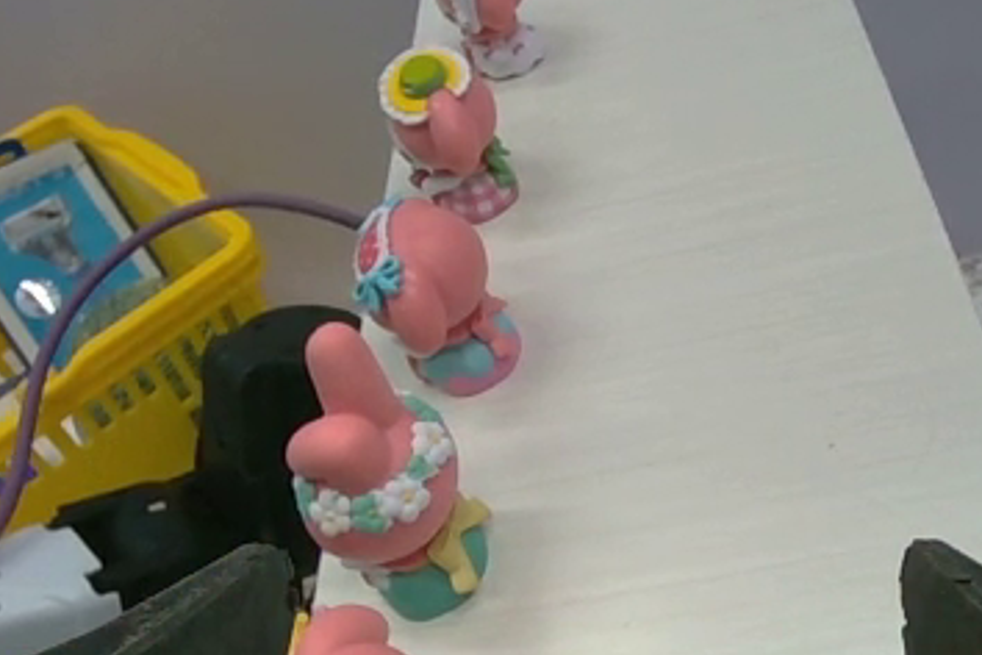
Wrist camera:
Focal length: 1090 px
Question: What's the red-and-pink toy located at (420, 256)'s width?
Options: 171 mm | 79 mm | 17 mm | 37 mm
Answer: 37 mm

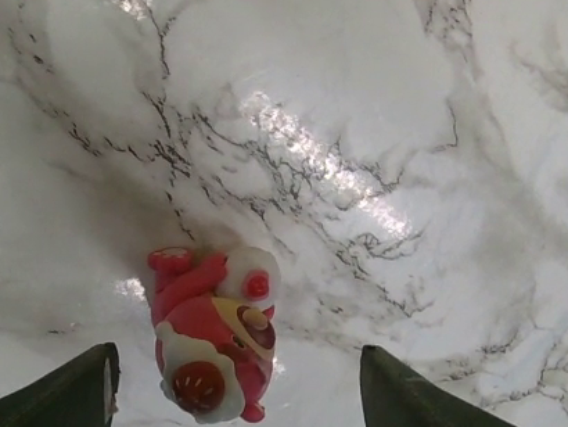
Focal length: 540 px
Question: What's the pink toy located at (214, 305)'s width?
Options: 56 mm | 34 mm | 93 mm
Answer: 34 mm

